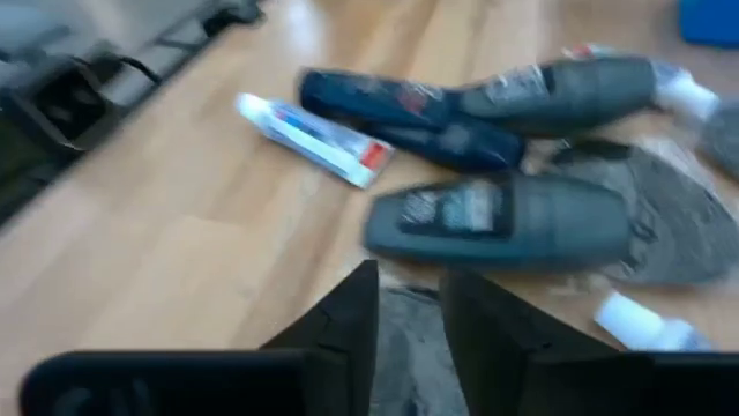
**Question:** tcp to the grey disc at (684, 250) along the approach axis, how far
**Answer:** 2.4 inches

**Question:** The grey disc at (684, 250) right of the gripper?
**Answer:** Yes

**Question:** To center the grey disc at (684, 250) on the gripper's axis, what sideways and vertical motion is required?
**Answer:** Right: 5.3 inches, down: 0.9 inches

